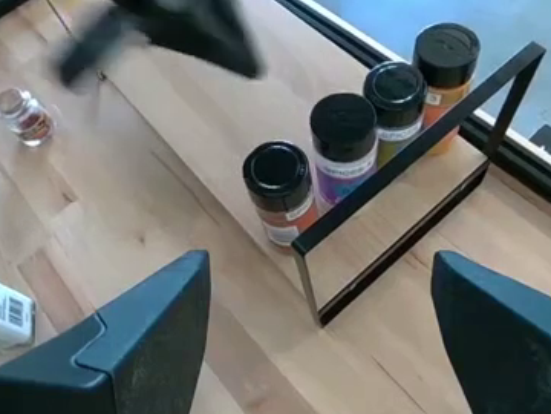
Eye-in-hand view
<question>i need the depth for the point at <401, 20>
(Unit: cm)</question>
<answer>162.5 centimetres</answer>
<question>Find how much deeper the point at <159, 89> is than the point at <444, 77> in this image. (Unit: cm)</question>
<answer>17.2 centimetres</answer>
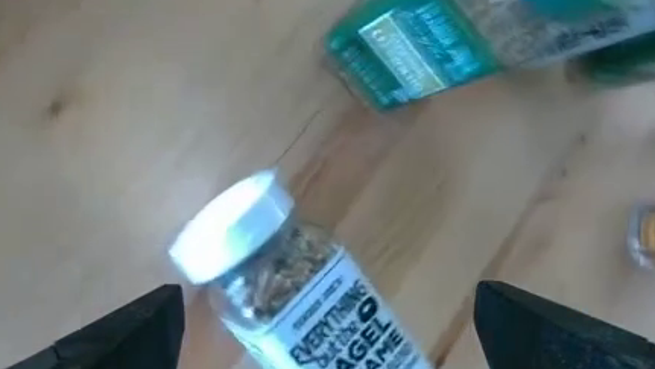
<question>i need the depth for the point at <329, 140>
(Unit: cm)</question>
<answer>21.4 centimetres</answer>
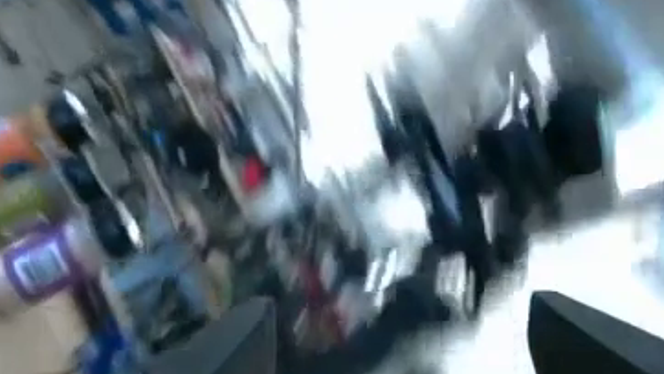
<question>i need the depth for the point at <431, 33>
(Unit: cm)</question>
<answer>317.6 centimetres</answer>
